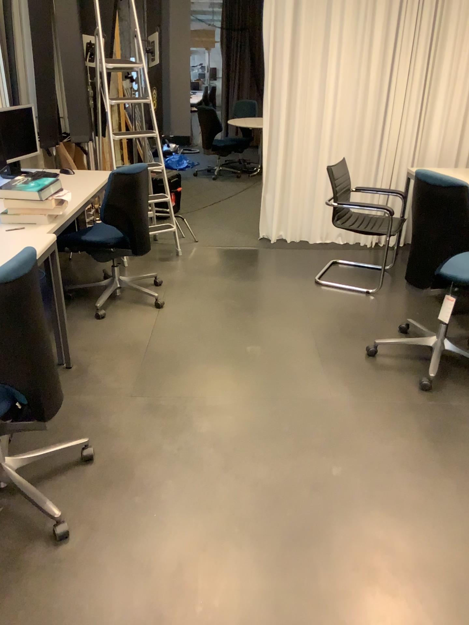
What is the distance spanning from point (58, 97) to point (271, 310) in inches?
86.1

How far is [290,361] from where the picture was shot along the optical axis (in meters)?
2.86

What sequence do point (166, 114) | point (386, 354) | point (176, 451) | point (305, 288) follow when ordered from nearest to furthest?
point (176, 451) < point (386, 354) < point (305, 288) < point (166, 114)

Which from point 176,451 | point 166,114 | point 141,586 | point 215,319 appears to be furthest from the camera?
point 166,114

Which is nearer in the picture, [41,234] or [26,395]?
[26,395]

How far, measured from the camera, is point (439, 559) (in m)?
1.71

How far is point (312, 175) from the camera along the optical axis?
177 inches

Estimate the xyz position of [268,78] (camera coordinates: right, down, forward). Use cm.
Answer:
(29, -184, 420)

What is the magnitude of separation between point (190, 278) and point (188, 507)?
224 centimetres

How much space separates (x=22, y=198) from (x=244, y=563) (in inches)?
78.8

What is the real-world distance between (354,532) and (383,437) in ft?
1.88

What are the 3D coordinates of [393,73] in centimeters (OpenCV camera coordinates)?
(128, -187, 416)

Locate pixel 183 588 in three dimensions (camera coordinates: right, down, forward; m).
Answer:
(-0.15, 0.87, 1.59)

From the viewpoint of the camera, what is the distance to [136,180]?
10.3ft

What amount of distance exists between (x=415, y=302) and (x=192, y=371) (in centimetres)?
164

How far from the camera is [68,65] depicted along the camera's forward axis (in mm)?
3742

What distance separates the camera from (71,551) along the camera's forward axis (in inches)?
67.2

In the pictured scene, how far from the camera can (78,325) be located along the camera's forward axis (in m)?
3.14

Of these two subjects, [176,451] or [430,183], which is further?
[430,183]

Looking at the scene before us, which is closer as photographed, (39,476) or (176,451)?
(39,476)

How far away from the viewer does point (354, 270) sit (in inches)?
162

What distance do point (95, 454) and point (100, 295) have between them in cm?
145

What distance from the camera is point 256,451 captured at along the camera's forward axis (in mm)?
2176
